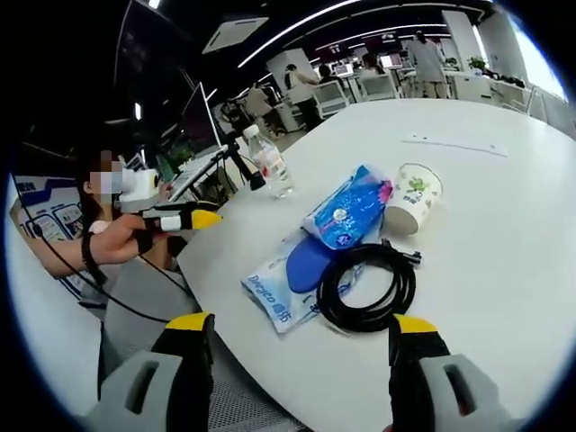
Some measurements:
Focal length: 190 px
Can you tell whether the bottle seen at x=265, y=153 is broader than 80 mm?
No.
